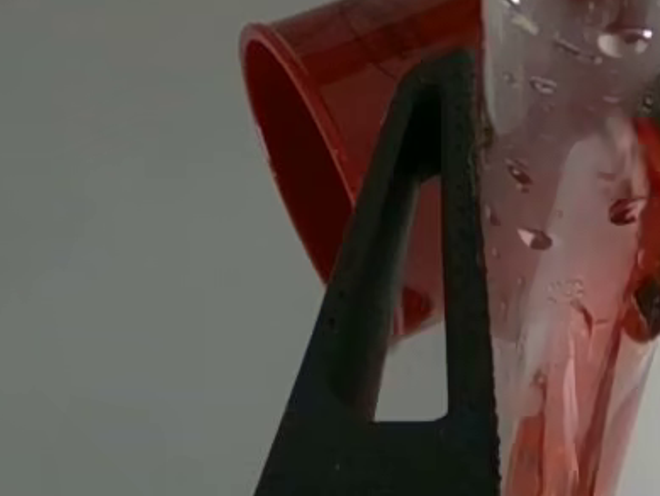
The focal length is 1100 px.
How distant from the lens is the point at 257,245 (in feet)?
1.490

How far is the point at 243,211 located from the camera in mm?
449

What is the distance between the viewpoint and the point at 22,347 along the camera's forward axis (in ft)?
1.446

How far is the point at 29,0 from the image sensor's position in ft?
1.320

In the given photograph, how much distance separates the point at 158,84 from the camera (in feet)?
1.391

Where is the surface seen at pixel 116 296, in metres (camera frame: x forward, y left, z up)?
(0.444, 0.081, -0.017)

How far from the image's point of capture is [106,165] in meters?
0.428

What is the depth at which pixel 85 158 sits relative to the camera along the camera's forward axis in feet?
1.395

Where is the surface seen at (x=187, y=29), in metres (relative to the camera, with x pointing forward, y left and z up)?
(0.420, 0.053, 0.084)

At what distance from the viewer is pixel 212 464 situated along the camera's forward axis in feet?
1.567

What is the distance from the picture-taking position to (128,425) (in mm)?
462

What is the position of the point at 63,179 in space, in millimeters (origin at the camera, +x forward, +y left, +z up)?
(426, 98, 27)
